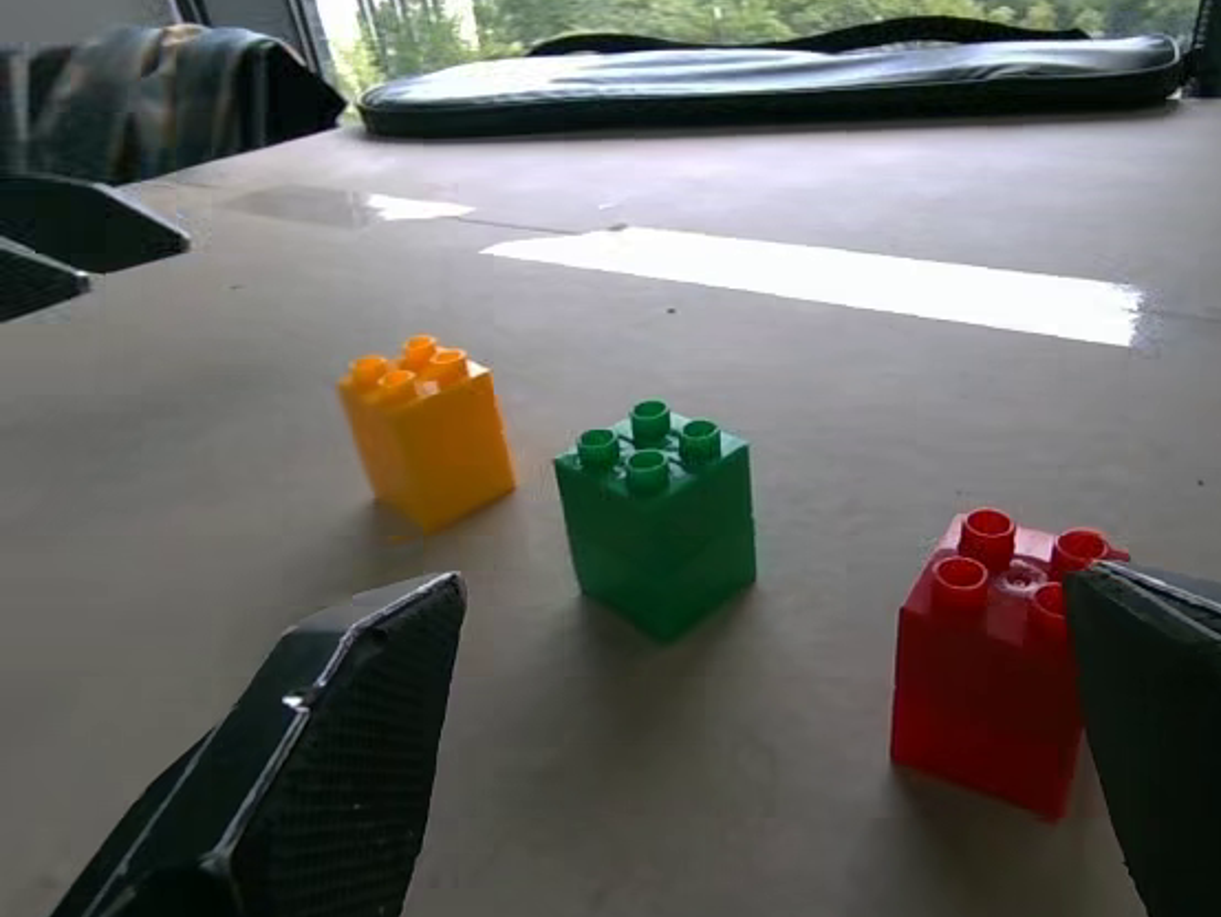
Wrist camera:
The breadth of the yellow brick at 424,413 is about 40mm.
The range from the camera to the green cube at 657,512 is 174mm.
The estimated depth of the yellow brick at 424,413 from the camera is 222mm.
